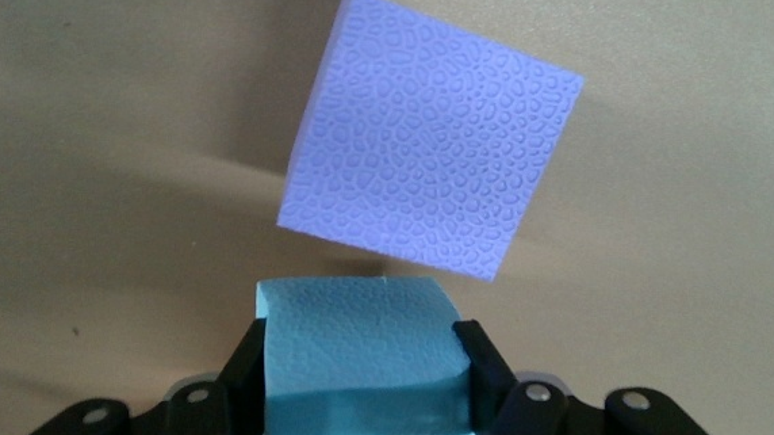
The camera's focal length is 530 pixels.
Width-wise, the purple block at (429, 151) comes in at 5.8 cm.
From the lens, the purple block at (429, 151) is about 12.0 cm away.
From where the picture was taken, the light blue block at (361, 382) is about 12.2 cm away.
